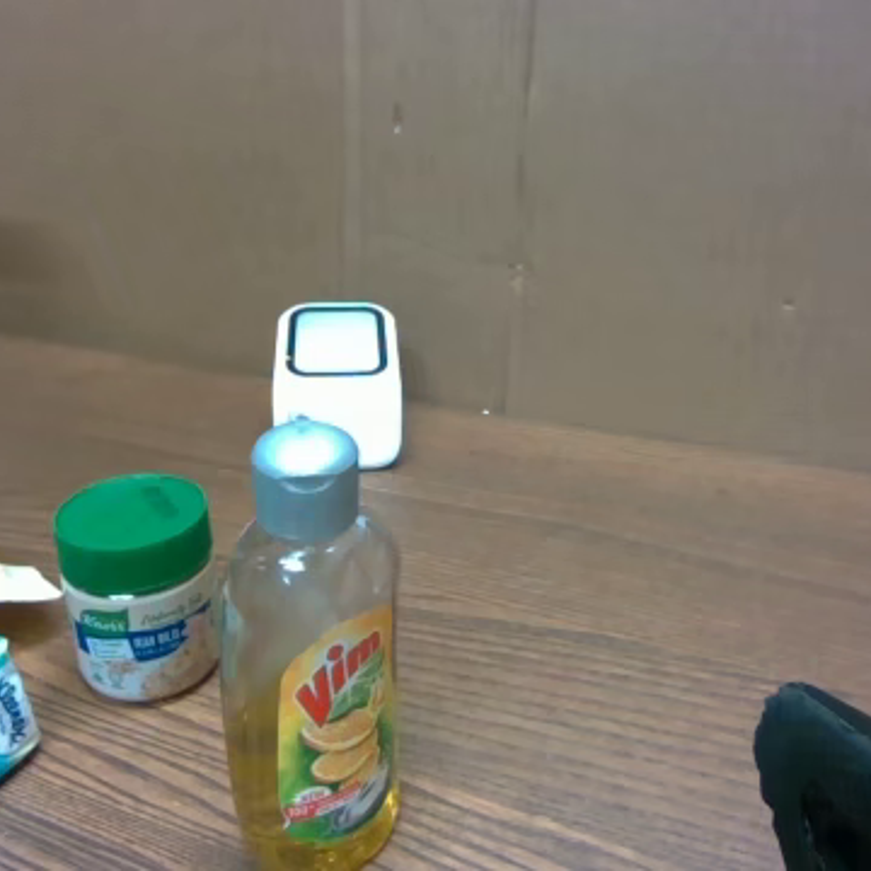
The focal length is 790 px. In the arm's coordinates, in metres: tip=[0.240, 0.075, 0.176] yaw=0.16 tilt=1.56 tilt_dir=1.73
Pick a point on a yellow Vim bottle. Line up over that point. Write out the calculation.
Yellow Vim bottle: at (315, 654)
Spot straight below the gripper: below the picture
Gap right in the picture ≈ -0.020 m
Gap up in the picture ≈ 0.111 m
Picture right, in the arm's axes = (cos(yaw), sin(yaw)) = (cos(0.16), sin(0.16)) = (0.987, 0.159)
Picture up, in the arm's axes = (-sin(yaw), cos(yaw)) = (-0.159, 0.987)
Move = gap right × picture right + gap up × picture up = -0.020 × (0.987, 0.159) + 0.111 × (-0.159, 0.987) = (-0.037, 0.106) m
Target = tip + move = (0.240, 0.075) + (-0.037, 0.106) = (0.203, 0.181) m
Distance to move = √((-0.037)² + 0.106²) = 0.112 m
Lined up before moving (within 0.02 m)? 0.112 ≥ 0.02, so no
